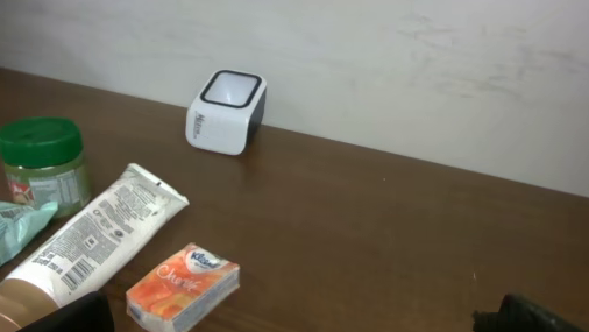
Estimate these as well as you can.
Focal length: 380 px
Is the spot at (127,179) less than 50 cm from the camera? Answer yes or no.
yes
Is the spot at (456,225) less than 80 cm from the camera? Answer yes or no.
yes
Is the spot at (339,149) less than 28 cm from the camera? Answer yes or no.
no
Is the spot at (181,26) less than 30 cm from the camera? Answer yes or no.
no
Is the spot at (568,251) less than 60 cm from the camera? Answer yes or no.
yes
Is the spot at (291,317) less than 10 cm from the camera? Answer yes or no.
no
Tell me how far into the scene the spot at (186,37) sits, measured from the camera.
62.8 cm or so.
